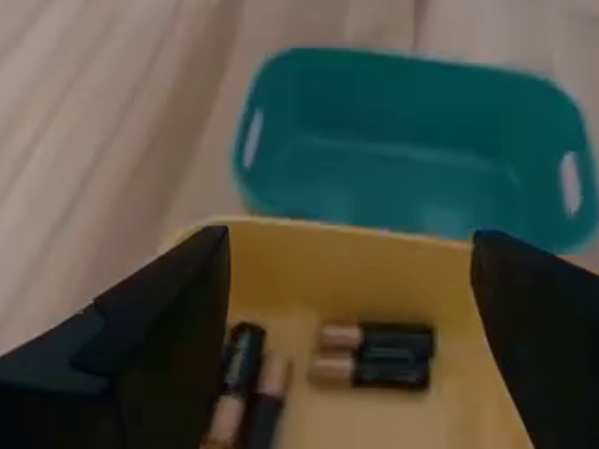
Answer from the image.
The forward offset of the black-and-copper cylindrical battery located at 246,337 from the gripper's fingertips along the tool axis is 11.1 cm.
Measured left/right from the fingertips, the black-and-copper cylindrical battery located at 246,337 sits 3.0 cm left.
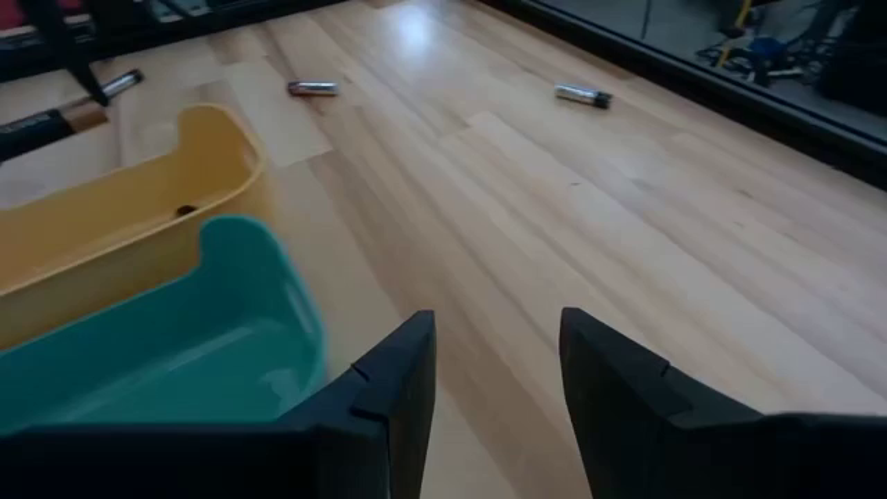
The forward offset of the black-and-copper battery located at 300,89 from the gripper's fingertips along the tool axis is 30.6 cm.
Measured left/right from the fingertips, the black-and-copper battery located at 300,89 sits 13.5 cm left.
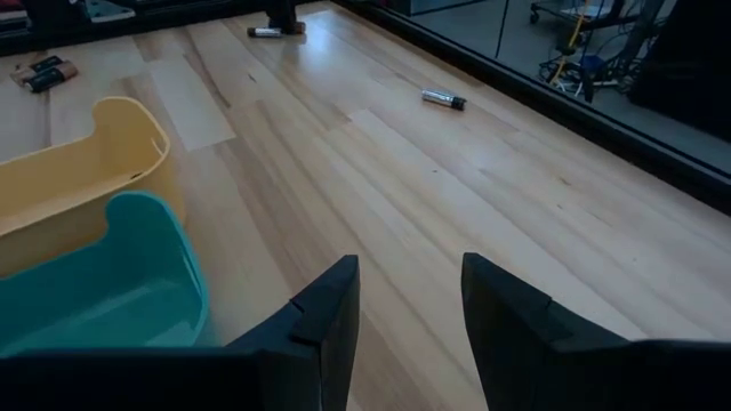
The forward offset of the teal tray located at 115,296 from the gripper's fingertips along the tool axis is 7.1 cm.
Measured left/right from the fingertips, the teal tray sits 14.4 cm left.
